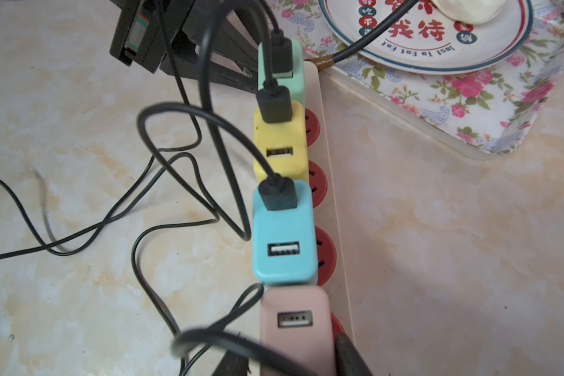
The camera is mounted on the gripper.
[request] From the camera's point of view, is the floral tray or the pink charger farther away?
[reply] The floral tray.
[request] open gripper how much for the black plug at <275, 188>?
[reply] 1.4 centimeters.
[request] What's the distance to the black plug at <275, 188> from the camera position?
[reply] 9.4 centimeters.
